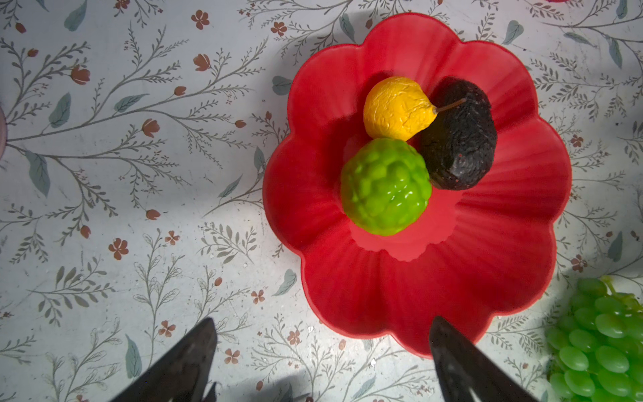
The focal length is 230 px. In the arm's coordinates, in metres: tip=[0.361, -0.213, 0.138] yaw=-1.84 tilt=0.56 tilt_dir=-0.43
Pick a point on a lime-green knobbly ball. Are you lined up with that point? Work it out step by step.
Lime-green knobbly ball: at (385, 175)
Spot straight below the gripper: (309, 283)
Error right in the image ≈ 0.052 m
Error up in the image ≈ 0.072 m
Image right, in the arm's axes = (cos(yaw), sin(yaw)) = (cos(-1.84), sin(-1.84)) = (-0.266, -0.964)
Image up, in the arm's axes = (-sin(yaw), cos(yaw)) = (0.964, -0.266)
Move = error right * image right + error up * image up = 0.052 * (-0.266, -0.964) + 0.072 * (0.964, -0.266) = (0.056, -0.069) m
Goal = tip + move = (0.361, -0.213) + (0.056, -0.069) = (0.417, -0.282) m
Distance to move = sqrt(0.056^2 + (-0.069)^2) = 0.089 m
Lined up (within 0.02 m)? 0.089 >= 0.02, so no
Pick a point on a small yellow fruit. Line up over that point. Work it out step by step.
Small yellow fruit: at (400, 112)
Spot straight below the gripper: (309, 283)
Error right in the image ≈ 0.071 m
Error up in the image ≈ 0.121 m
Image right, in the arm's axes = (cos(yaw), sin(yaw)) = (cos(-1.84), sin(-1.84)) = (-0.266, -0.964)
Image up, in the arm's axes = (-sin(yaw), cos(yaw)) = (0.964, -0.266)
Move = error right * image right + error up * image up = 0.071 * (-0.266, -0.964) + 0.121 * (0.964, -0.266) = (0.098, -0.101) m
Goal = tip + move = (0.361, -0.213) + (0.098, -0.101) = (0.459, -0.314) m
Distance to move = sqrt(0.098^2 + (-0.101)^2) = 0.141 m
Lined up already (within 0.02 m)? 0.141 >= 0.02, so no
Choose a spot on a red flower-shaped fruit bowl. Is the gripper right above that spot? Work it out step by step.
Red flower-shaped fruit bowl: at (465, 267)
Spot straight below the gripper: (309, 283)
Error right in the image ≈ 0.149 m
Error up in the image ≈ 0.002 m
Image right, in the arm's axes = (cos(yaw), sin(yaw)) = (cos(-1.84), sin(-1.84)) = (-0.266, -0.964)
Image up, in the arm's axes = (-sin(yaw), cos(yaw)) = (0.964, -0.266)
Move = error right * image right + error up * image up = 0.149 * (-0.266, -0.964) + 0.002 * (0.964, -0.266) = (-0.038, -0.144) m
Goal = tip + move = (0.361, -0.213) + (-0.038, -0.144) = (0.323, -0.357) m
Distance to move = sqrt((-0.038)^2 + (-0.144)^2) = 0.149 m
Lined up (within 0.02 m)? 0.149 >= 0.02, so no
